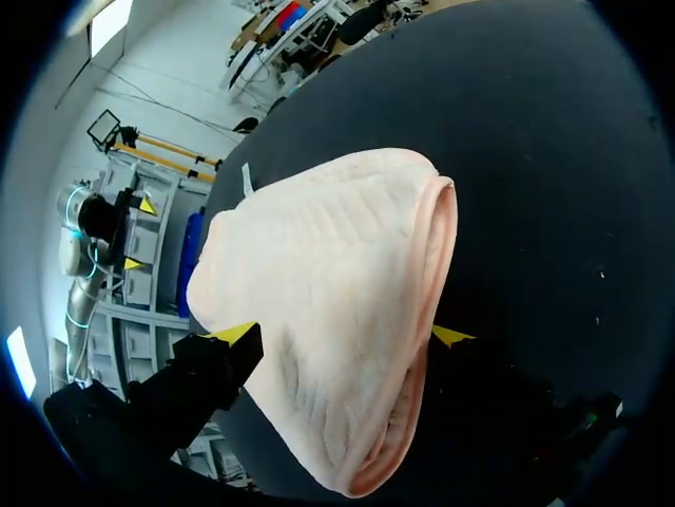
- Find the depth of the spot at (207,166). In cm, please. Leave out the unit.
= 170.3
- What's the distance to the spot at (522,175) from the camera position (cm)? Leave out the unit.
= 7.9
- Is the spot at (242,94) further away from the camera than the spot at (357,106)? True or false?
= True
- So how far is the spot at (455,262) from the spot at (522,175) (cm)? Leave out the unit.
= 5.9
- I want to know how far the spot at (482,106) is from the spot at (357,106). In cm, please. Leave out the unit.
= 12.8
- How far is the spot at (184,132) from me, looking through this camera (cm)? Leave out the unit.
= 150.9
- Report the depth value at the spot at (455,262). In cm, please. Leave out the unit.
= 10.1
